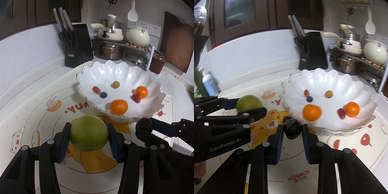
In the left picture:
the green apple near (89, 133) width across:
4.4 centimetres.
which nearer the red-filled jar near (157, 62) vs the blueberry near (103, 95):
The blueberry.
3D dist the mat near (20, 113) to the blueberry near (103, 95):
29.0 centimetres.
